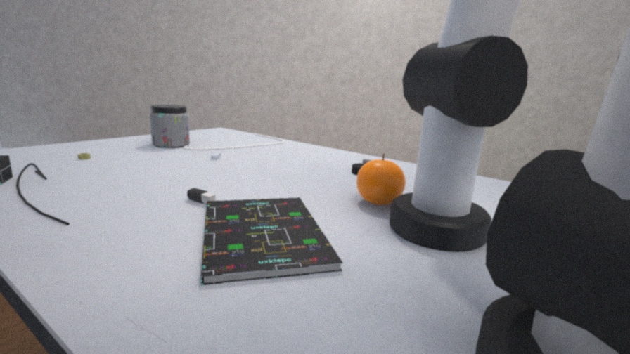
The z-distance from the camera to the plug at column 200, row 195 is 20 inches.
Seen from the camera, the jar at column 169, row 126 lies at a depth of 33 inches.
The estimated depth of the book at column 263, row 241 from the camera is 15 inches.
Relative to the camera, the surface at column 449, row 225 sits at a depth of 16 inches.
